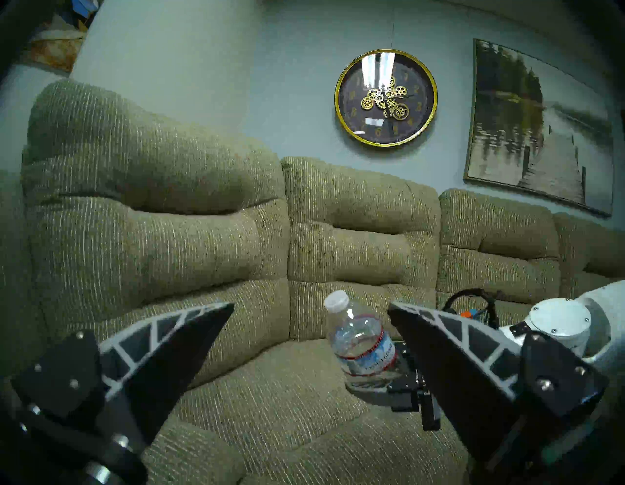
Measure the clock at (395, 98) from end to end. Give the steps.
Physical size ~ 59.6 cm
Edges: (334, 98), (437, 98)
Apparent size = 437 - 334 = 103 px
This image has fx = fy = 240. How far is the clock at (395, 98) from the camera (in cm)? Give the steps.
Distance = focal length * physical size / apparent size = 240 * 59.6 / 103 = 138.9 cm
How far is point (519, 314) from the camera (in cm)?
84.4
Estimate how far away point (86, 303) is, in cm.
34.9
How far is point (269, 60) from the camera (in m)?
1.463
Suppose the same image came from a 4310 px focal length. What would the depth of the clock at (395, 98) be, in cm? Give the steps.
Distance = focal length * physical size / apparent size = 4310 * 59.6 / 103 = 2493.9 cm
